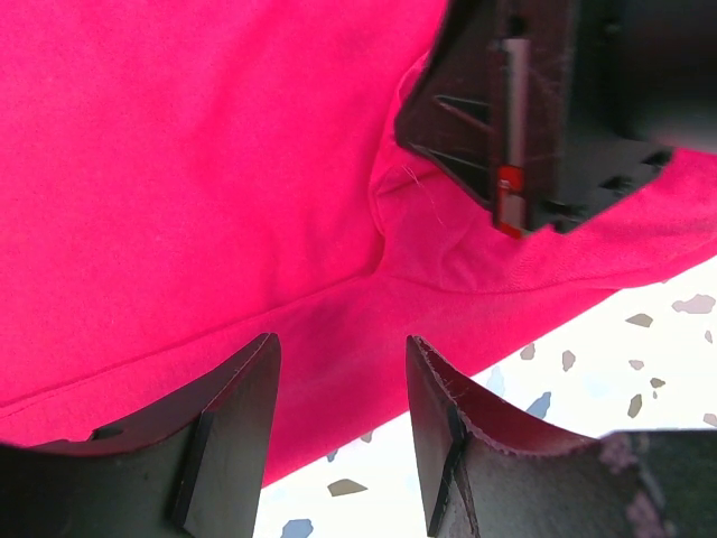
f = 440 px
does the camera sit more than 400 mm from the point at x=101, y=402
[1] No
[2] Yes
1

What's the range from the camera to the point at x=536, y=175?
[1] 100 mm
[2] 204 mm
1

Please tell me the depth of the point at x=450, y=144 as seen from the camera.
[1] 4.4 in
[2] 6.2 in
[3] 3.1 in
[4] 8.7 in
2

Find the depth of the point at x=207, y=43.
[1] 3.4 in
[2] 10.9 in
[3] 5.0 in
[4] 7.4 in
4

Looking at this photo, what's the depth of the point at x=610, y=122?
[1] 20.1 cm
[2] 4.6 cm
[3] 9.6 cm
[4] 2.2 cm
3

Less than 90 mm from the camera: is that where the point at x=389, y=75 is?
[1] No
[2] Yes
1

